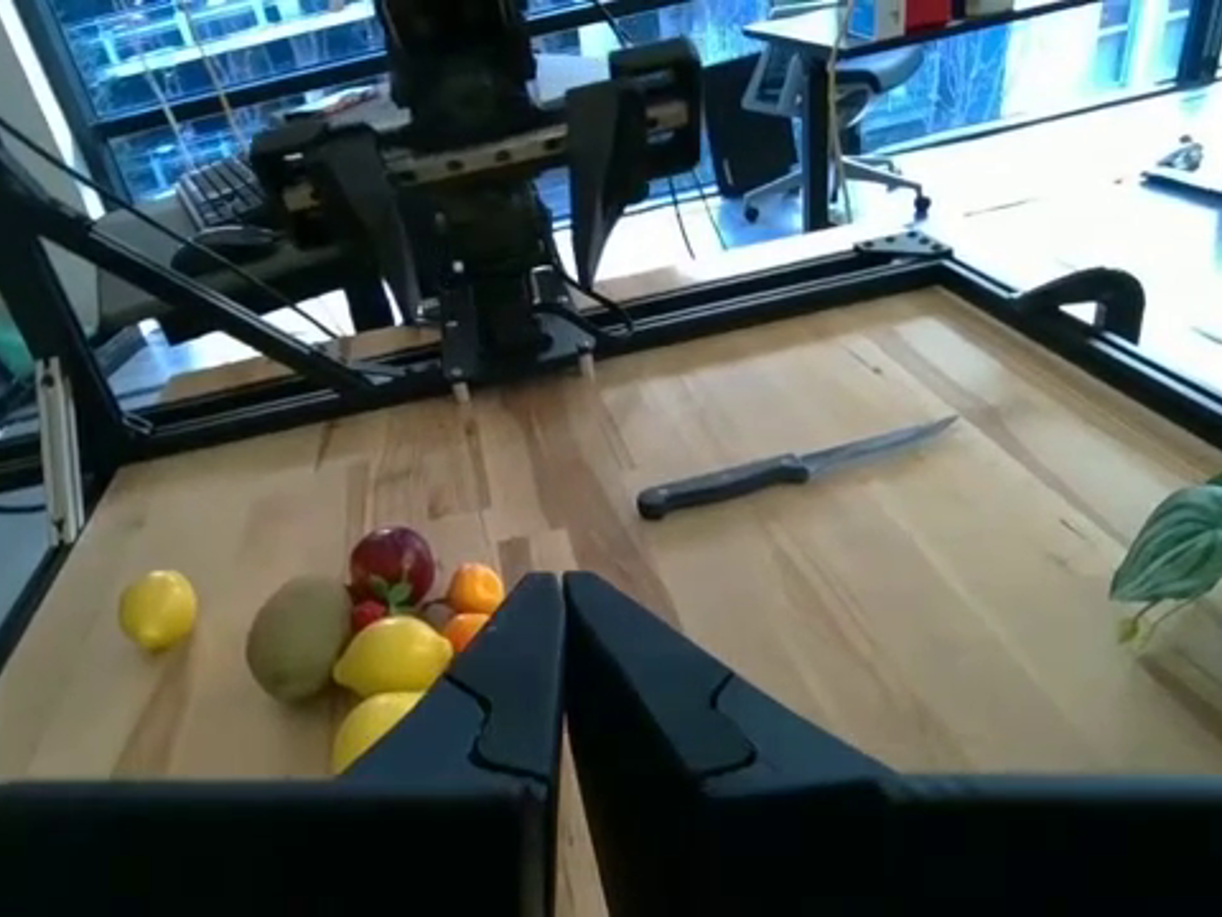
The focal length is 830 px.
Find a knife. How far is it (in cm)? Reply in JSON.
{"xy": [793, 469], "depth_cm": 50.2}
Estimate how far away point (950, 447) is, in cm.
50.3
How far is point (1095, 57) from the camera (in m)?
3.261
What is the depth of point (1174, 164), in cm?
287.4
